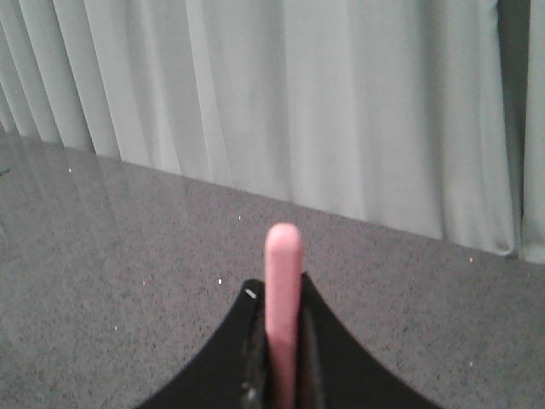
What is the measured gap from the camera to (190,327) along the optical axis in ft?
1.55

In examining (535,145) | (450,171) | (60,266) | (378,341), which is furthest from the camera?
(60,266)

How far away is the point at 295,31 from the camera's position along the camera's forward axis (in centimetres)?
59.3

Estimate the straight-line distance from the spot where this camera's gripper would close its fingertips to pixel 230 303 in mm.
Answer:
402

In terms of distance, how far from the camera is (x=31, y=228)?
0.71 metres

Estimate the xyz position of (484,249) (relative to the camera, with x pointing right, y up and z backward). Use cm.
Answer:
(28.2, -7.1, -55.5)

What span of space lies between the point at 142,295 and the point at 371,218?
0.35 m

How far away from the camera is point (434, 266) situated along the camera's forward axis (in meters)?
0.53

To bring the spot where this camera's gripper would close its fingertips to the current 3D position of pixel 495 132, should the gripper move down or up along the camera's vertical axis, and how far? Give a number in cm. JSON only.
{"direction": "up", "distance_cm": 10.1}

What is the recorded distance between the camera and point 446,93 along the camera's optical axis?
0.52 m

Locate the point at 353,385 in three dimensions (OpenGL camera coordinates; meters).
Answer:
(0.013, -0.030, -0.066)

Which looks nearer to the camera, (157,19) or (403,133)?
(403,133)

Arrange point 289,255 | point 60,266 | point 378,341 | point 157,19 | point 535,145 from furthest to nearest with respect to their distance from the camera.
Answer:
point 157,19 → point 60,266 → point 535,145 → point 378,341 → point 289,255

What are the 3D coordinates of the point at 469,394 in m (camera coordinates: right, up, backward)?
(0.175, -0.175, -0.371)

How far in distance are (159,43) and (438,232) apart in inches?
22.10

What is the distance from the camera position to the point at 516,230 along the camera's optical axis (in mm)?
520

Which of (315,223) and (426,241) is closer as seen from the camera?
(426,241)

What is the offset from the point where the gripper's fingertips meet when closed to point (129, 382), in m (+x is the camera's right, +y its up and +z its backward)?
(-0.140, -0.151, -0.297)

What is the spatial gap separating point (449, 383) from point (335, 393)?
0.38 m

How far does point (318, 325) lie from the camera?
86mm

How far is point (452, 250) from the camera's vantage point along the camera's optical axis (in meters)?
0.56

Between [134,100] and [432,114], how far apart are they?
593 millimetres

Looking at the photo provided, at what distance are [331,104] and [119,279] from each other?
38.2 cm

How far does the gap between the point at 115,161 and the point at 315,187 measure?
1.734ft

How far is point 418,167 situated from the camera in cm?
56.2

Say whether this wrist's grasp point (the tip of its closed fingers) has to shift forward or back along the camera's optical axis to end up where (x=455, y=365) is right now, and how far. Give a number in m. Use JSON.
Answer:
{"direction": "forward", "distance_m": 0.283}

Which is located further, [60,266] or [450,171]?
[60,266]
